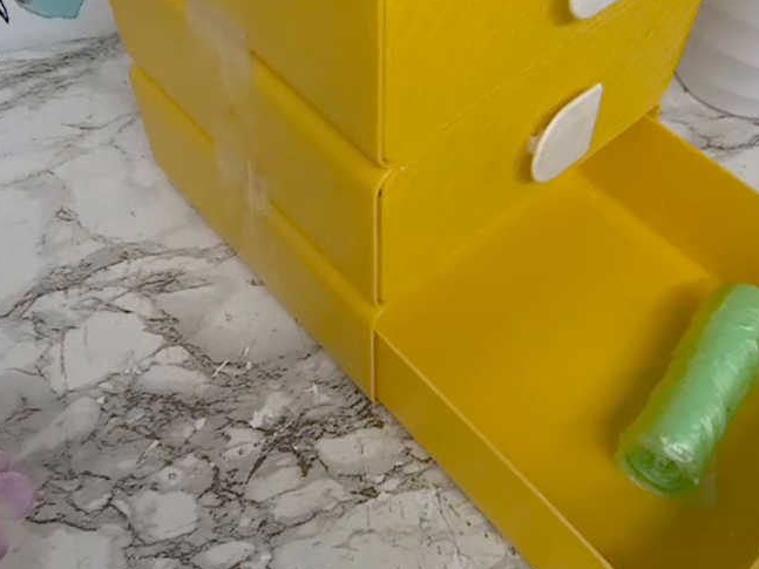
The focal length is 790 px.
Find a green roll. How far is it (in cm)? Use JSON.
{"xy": [734, 333], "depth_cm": 35.2}
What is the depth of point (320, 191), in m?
0.297
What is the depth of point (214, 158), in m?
0.377
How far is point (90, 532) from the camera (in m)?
0.356
